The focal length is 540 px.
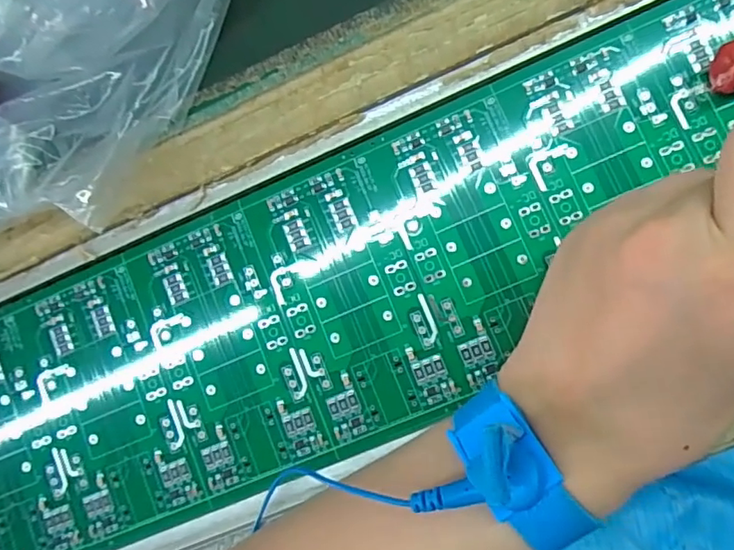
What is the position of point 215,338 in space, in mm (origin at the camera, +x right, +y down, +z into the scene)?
(-69, 28, 254)

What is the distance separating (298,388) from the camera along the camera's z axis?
245 mm

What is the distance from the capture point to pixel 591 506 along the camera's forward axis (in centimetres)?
16.5

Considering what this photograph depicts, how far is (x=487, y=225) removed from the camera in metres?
0.228

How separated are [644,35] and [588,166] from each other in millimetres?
60

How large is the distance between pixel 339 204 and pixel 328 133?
0.105 feet

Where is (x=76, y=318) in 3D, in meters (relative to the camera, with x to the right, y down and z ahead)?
(-0.136, 0.019, 0.265)

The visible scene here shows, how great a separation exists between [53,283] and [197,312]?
7.5cm

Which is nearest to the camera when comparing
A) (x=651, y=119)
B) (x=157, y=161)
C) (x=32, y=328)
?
(x=651, y=119)

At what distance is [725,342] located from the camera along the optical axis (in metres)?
0.131

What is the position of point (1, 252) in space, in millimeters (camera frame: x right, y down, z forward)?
(-168, -12, 259)

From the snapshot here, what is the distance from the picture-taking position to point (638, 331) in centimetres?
14.3

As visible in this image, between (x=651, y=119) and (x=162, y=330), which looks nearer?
(x=651, y=119)

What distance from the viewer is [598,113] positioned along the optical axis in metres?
0.219

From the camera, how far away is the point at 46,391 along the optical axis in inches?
10.60

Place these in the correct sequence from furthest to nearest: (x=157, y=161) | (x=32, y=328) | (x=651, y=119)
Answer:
(x=32, y=328)
(x=157, y=161)
(x=651, y=119)

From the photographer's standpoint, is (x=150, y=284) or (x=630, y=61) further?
(x=150, y=284)

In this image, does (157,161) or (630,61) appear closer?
(630,61)

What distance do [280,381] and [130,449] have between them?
0.079m

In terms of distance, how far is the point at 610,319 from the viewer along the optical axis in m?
0.149

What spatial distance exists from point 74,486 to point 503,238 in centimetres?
22.9

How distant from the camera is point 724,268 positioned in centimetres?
12.4

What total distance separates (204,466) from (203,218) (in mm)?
112
